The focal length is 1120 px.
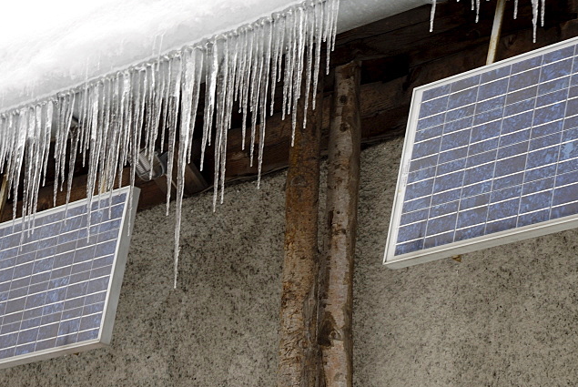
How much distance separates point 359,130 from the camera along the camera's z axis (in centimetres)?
416

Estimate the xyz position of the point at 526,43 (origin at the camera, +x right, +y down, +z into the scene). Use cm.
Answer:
(83, -52, 387)

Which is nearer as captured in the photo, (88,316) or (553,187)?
(553,187)

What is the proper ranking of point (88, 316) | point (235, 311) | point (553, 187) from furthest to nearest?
1. point (235, 311)
2. point (88, 316)
3. point (553, 187)

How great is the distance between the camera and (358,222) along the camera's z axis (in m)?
4.38

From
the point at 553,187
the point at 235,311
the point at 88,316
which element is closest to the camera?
the point at 553,187

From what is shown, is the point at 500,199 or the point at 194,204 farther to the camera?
the point at 194,204

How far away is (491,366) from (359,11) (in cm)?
134

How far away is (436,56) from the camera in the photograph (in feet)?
13.6

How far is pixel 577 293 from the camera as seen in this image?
3749 mm

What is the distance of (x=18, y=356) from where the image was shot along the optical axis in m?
4.01

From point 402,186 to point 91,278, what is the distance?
4.11 feet

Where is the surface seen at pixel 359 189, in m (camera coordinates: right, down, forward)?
(0.27, -0.01, 4.38)

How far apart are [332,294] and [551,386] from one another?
0.79 m

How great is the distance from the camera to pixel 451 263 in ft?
13.5

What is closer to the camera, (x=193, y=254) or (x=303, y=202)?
(x=303, y=202)

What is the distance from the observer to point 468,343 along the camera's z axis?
395 centimetres

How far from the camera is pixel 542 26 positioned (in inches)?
150

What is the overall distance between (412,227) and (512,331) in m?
0.86

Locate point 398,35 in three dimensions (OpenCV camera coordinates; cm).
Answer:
(38, -56, 392)

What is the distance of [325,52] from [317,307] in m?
0.94

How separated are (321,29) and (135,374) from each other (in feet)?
6.61

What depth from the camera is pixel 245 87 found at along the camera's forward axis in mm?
3602
